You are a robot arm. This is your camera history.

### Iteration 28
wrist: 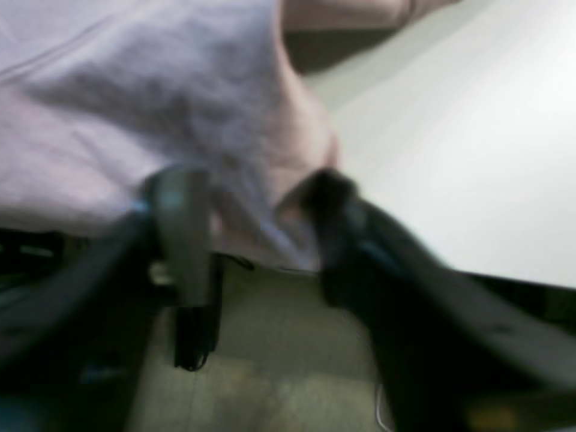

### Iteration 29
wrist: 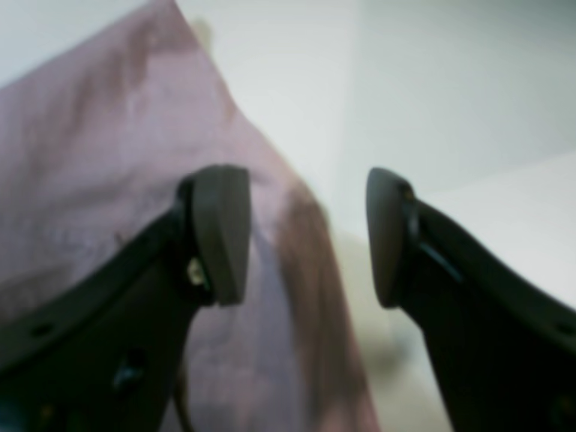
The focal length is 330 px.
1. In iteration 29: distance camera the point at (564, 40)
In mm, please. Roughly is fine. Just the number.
152

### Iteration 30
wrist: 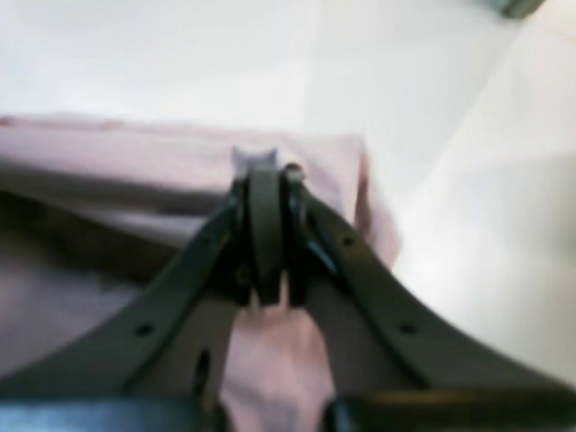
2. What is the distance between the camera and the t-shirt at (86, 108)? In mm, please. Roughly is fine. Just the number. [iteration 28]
105
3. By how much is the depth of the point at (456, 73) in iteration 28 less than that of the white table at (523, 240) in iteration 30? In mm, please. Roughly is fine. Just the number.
119
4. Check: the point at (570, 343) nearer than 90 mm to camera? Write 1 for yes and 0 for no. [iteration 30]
0
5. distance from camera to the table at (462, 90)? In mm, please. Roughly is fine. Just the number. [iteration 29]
155
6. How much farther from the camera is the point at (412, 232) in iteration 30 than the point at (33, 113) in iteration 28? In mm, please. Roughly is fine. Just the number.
113
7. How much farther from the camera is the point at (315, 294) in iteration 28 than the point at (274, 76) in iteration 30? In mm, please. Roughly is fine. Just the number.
633
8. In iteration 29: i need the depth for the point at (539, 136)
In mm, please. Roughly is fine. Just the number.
146
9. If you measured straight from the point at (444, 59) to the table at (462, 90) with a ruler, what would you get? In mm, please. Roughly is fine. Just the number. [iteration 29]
19
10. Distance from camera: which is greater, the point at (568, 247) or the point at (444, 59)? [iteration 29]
point at (444, 59)
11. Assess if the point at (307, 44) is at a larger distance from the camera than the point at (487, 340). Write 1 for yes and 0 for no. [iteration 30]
1
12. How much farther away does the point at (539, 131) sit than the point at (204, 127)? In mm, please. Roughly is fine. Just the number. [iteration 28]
22
